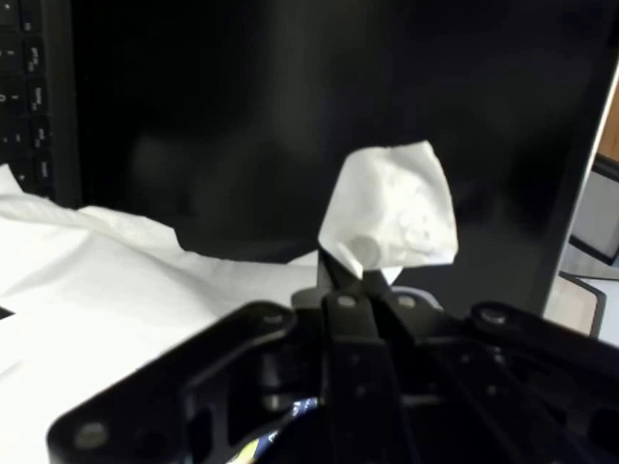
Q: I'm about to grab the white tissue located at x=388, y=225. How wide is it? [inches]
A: 1.5 inches.
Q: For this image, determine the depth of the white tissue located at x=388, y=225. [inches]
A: 6.0 inches.
